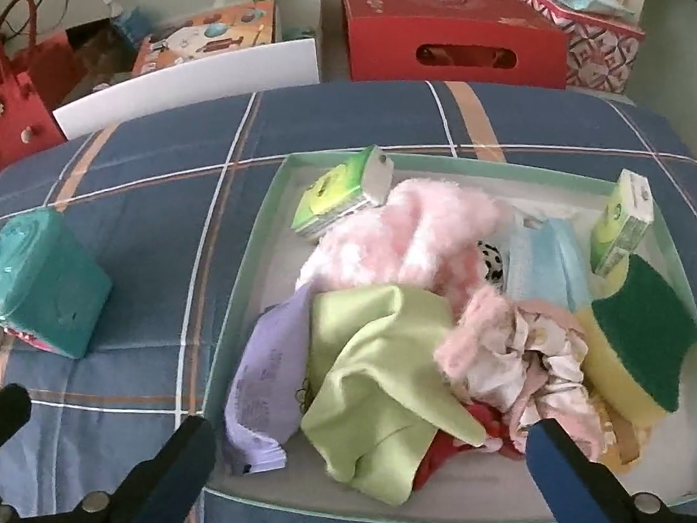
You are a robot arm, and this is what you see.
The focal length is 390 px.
Panning a tight window horizontally from the pink floral scrunchie toward the green-and-yellow sponge: is that a pan to the right or left?
a: right
b: left
=> a
To help a person at the camera spot the green-and-yellow sponge, should I tell them it's right or left of the pink floral scrunchie?
a: right
b: left
=> a
Suppose another picture is butted against this photo's right edge. Is the blue mask nearer that shared border than the opposite edge?
a: no
b: yes
=> b
